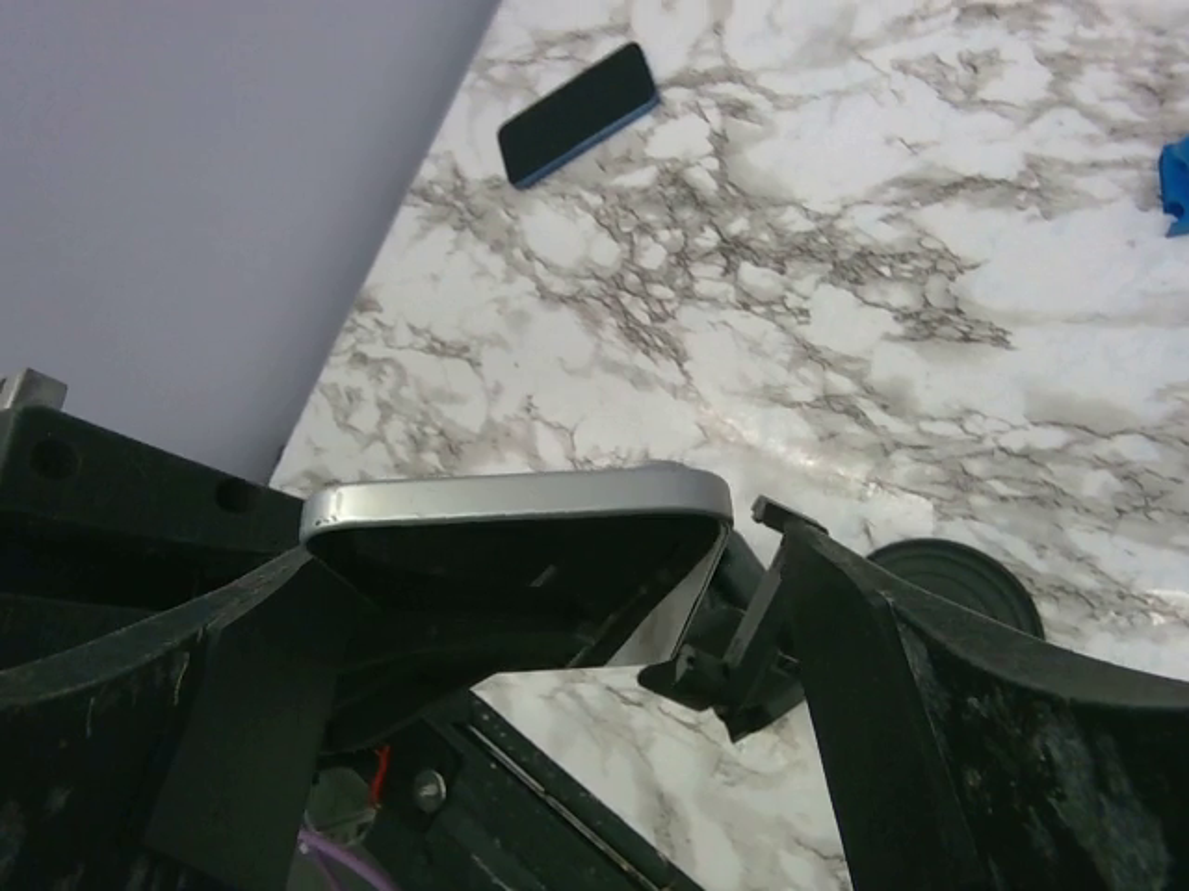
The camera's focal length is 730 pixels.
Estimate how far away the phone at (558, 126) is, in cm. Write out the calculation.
True size ≈ 14.4 cm
Opposite edges: (504, 161), (647, 71)
Size in the image = √((647 - 504)² + (161 - 71)²) = 169 px
Distance = focal length × true size / size in the image = 730 × 14.4 / 169 = 62.2 cm
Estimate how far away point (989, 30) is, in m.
0.466
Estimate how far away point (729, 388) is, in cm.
50.4
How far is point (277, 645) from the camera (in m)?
0.111
